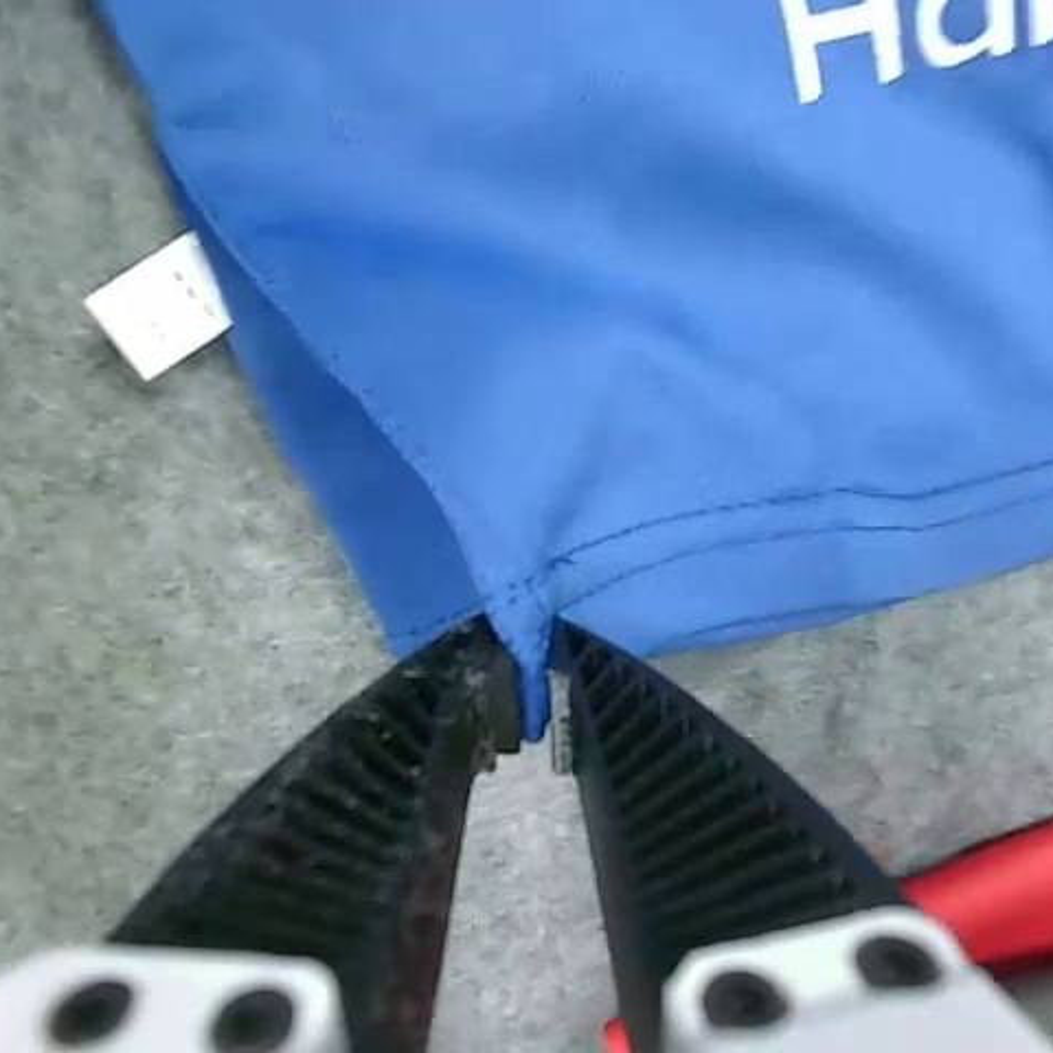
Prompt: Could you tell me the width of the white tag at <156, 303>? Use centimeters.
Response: 1.7 centimeters

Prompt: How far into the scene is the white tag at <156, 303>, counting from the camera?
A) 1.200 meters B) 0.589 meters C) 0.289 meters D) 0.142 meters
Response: D)

